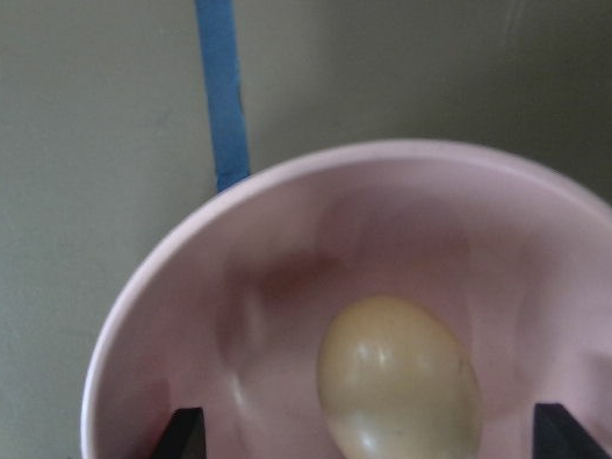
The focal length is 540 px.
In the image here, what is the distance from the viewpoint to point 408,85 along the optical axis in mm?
150

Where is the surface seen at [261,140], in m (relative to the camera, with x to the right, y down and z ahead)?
(-0.013, -0.026, 0.154)

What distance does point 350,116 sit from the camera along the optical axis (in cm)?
15.2

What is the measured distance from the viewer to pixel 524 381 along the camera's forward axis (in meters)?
0.15

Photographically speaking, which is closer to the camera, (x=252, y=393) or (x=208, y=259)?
(x=208, y=259)

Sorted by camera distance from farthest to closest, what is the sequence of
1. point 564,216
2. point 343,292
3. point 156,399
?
point 343,292, point 156,399, point 564,216

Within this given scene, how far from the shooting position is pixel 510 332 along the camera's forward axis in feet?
0.51

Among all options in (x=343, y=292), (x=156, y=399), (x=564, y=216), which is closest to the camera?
(x=564, y=216)

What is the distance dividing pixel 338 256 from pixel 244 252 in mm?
30

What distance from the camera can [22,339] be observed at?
170mm

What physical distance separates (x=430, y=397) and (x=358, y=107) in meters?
0.08

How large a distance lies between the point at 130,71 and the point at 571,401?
15.0cm

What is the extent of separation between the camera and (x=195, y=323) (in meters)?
0.14

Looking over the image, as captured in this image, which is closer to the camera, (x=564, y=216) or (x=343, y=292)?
(x=564, y=216)

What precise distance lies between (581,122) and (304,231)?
8.6 cm

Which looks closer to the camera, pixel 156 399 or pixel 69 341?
pixel 156 399

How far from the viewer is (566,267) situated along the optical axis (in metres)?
0.12

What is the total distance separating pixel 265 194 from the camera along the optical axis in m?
0.11

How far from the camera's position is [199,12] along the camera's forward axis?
0.478 ft

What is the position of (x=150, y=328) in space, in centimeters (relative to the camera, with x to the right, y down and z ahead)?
(-3.5, 2.2, 12.2)

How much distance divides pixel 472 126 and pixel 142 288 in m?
0.10

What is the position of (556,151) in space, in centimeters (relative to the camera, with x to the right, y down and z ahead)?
(7.3, -2.3, 15.5)

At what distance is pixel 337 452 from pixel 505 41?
0.430ft
